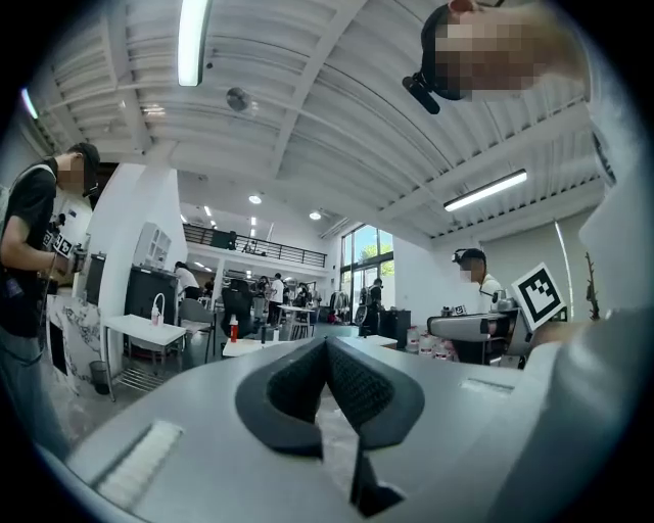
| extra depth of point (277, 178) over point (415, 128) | 0.68 metres |
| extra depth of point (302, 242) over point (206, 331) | 6.69 metres |
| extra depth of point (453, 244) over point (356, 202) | 0.65 metres |
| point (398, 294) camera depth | 4.20 metres |
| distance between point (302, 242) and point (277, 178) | 6.53 metres |
